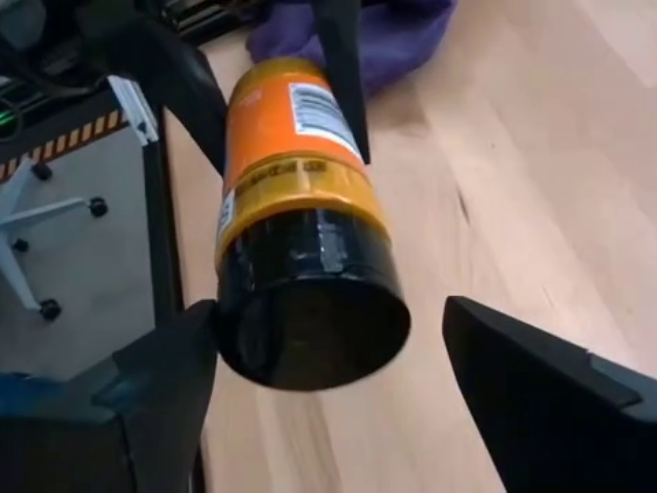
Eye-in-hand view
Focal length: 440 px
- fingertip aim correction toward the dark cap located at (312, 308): Left 5 mm, then up 9 mm.
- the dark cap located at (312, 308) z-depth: 95 mm.
